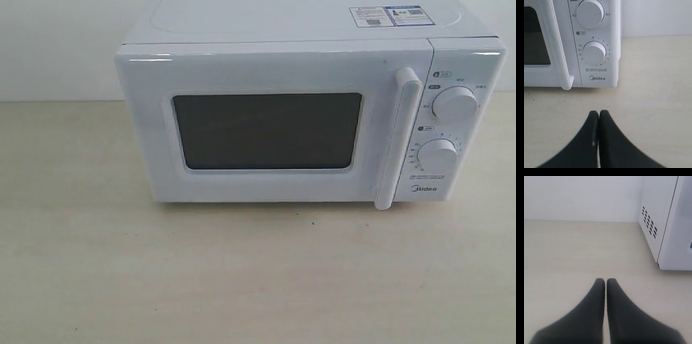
I'd like the distance from the camera to pixel (665, 139). In cm, please.
roughly 29.9 centimetres
What's the z-distance of the Midea logo at (597, 78) from the camera (cm)?
roughly 37.3 centimetres
Give me the range from the camera to pixel (681, 103). In cm, please.
roughly 36.1 centimetres
What is the depth value of pixel (571, 38) (cm)?
roughly 32.0 centimetres
